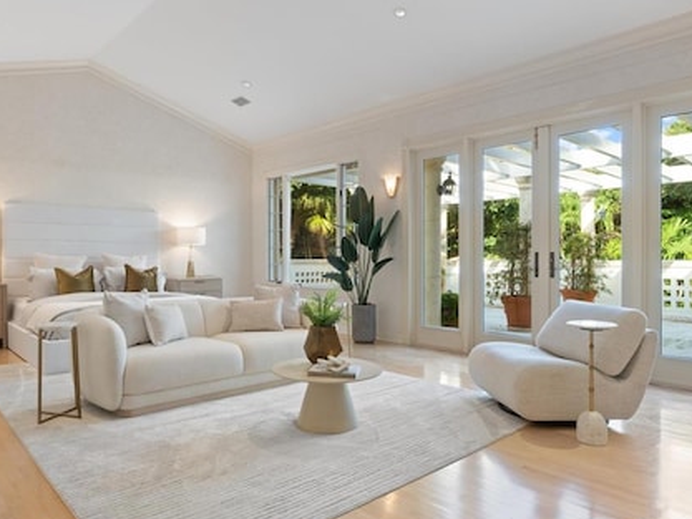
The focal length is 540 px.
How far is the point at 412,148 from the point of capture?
6104 mm

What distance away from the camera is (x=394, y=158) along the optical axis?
6.28 meters

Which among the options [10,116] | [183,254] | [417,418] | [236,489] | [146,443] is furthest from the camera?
[183,254]

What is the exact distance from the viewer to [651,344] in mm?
3293

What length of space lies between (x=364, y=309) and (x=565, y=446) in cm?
341

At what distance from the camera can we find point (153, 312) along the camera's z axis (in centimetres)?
373

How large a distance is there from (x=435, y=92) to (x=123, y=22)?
3.29m

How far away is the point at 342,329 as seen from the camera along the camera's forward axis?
22.5 feet

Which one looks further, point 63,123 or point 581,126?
point 63,123

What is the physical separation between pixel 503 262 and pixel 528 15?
88.2 inches

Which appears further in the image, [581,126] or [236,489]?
[581,126]

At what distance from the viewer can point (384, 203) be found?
252 inches

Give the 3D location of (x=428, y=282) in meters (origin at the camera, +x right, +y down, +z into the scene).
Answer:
(0.91, 0.26, 6.12)

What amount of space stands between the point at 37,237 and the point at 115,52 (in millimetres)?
2358

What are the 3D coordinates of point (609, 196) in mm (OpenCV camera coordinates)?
(2200, -531, 4731)

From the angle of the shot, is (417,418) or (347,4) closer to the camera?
(417,418)

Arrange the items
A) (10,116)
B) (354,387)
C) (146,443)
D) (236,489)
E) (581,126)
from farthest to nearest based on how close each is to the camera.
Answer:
(10,116) > (581,126) > (354,387) > (146,443) > (236,489)

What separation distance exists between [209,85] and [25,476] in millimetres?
5170

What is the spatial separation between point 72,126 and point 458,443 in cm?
589

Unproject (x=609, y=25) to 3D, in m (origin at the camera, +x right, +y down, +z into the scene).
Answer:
(2.04, -1.83, 4.39)

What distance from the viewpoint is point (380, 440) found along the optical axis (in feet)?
9.79

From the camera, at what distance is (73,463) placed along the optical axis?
252cm

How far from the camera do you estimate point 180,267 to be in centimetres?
737
